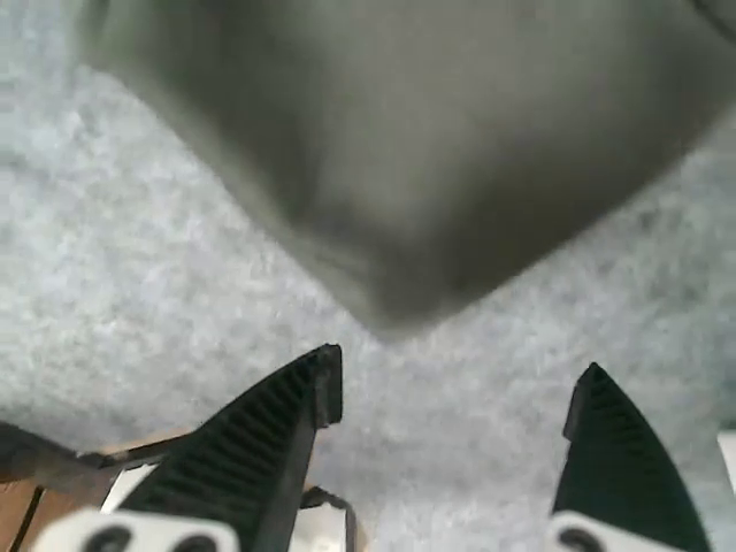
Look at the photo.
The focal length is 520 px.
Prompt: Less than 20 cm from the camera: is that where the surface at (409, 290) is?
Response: yes

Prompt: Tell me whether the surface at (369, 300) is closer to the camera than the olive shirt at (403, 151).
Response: no

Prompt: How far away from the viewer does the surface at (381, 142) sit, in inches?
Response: Close to 4.6 in.

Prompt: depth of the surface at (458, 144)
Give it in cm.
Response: It's roughly 11.6 cm from the lens.

